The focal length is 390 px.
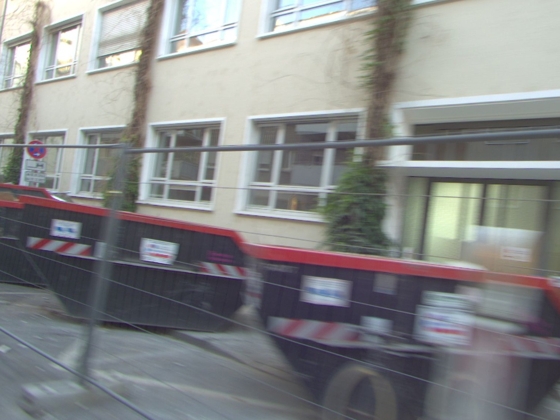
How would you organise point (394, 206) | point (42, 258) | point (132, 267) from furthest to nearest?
1. point (394, 206)
2. point (132, 267)
3. point (42, 258)

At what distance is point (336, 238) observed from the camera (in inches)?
269

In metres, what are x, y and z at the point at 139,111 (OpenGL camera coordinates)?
(-3.81, 2.59, -11.31)

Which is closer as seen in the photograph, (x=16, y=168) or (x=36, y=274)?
(x=36, y=274)

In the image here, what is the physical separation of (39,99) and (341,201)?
44.0 ft

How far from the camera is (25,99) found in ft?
51.8

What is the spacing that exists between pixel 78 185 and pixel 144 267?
940cm

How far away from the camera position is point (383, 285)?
10.5 ft

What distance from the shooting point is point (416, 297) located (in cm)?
328

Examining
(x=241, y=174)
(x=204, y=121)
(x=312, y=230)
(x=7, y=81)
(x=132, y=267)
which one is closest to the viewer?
(x=132, y=267)

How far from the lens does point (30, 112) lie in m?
15.7

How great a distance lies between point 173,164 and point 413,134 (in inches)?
392

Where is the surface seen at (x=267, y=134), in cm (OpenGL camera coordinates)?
(-30, 189, -1031)

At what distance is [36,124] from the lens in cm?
1539

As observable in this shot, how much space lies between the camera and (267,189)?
876 cm

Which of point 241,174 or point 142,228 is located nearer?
point 142,228

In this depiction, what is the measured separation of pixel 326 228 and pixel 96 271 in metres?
3.96

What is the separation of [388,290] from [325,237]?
13.7 ft

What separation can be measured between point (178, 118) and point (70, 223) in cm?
725

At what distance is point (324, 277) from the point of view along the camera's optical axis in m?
3.14

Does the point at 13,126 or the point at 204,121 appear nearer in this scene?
the point at 204,121

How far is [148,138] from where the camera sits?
36.9 ft

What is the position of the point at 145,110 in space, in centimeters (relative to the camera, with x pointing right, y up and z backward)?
(-368, 265, -1139)
